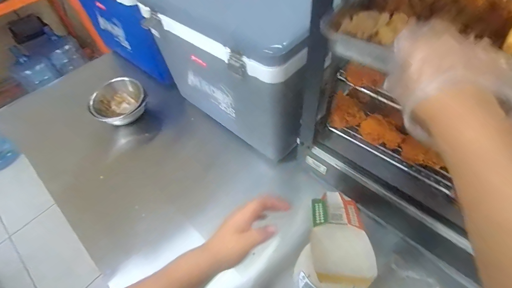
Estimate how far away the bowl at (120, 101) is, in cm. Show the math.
Edges: (88, 103), (146, 103)
Actual size ≈ 19.8 cm
Size in pixels = 146 − 88 = 58 px
Focal length ≈ 270 px
Depth = focal length × actual size / size in pixels = 270 × 19.8 / 58 = 92.2 cm
